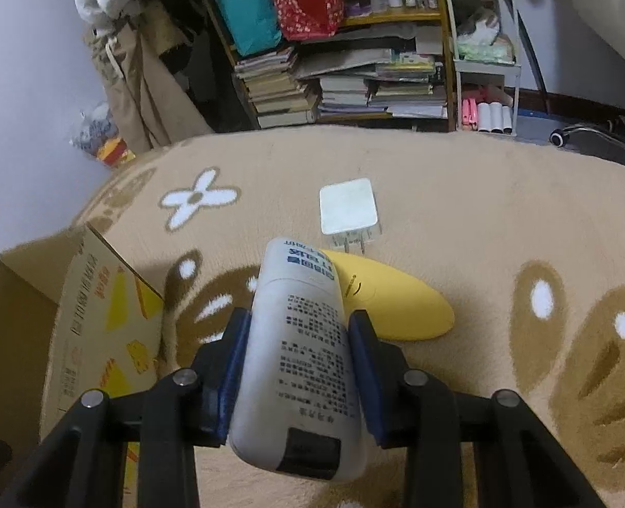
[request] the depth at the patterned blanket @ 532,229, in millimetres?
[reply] The distance between the lens and the patterned blanket @ 532,229 is 211 millimetres.
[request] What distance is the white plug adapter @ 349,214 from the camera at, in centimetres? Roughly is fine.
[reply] From where the picture was taken, the white plug adapter @ 349,214 is about 25 centimetres away.
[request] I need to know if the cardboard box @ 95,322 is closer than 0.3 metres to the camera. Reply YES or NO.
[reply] YES
